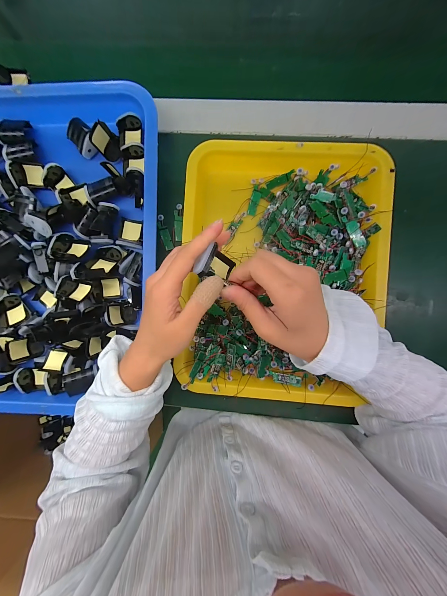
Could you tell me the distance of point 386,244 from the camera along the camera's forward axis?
0.913 feet

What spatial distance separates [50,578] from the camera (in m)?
0.168

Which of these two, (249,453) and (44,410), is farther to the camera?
(44,410)

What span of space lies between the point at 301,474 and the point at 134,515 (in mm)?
170

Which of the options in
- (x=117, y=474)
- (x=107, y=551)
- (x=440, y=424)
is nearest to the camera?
(x=107, y=551)

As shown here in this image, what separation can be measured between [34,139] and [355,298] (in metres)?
0.484

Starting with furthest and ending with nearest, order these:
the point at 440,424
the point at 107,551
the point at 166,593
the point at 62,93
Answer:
the point at 62,93, the point at 440,424, the point at 107,551, the point at 166,593

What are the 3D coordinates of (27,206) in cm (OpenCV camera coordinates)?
(-26.7, -12.5, 29.3)

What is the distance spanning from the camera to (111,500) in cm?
22.3

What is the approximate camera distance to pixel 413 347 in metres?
0.309

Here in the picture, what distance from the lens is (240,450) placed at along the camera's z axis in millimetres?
251

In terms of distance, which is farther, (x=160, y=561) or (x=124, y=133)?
(x=124, y=133)

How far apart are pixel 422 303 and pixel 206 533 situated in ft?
1.190

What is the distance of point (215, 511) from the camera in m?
0.195

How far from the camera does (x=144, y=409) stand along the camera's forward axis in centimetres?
22.0

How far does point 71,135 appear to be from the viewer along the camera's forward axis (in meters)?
0.306

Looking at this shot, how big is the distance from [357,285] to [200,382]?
242 millimetres

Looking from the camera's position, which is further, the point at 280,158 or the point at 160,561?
the point at 280,158

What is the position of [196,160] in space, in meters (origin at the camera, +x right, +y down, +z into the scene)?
(-0.035, -0.180, 0.285)

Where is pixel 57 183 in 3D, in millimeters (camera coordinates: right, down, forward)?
(-245, -169, 318)

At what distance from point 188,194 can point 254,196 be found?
9.2 cm

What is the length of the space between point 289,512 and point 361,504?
5.8cm

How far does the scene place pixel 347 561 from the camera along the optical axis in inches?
5.82
